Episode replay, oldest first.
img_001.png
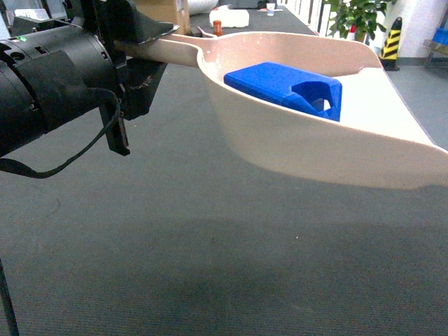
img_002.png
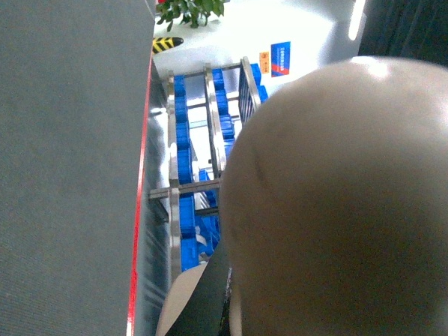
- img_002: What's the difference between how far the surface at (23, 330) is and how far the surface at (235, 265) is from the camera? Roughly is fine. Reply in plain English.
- About 212 millimeters.
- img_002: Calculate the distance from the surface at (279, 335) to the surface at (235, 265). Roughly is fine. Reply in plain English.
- Somewhere around 16 millimeters.
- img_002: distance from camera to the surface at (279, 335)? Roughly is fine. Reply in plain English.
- The surface at (279, 335) sits about 59 millimeters away.
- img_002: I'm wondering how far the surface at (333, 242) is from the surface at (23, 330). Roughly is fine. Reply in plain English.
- I'd say 336 millimeters.
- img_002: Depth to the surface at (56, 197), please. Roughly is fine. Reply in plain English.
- 366 millimeters from the camera.
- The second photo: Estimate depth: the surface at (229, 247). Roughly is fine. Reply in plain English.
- 68 millimeters from the camera.
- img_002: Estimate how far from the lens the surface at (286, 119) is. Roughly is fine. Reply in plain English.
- Around 61 millimeters.
